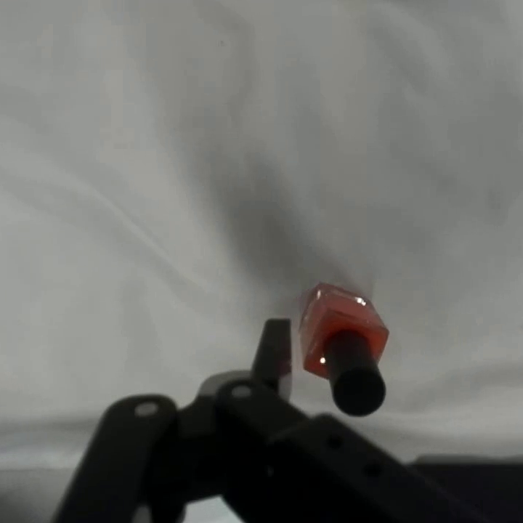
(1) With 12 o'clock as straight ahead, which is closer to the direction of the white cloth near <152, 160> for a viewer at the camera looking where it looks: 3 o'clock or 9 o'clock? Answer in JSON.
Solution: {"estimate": "9 o'clock"}
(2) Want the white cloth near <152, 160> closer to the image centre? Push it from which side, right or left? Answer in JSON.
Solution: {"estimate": "left"}
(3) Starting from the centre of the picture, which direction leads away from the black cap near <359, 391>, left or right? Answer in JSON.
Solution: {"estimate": "left"}
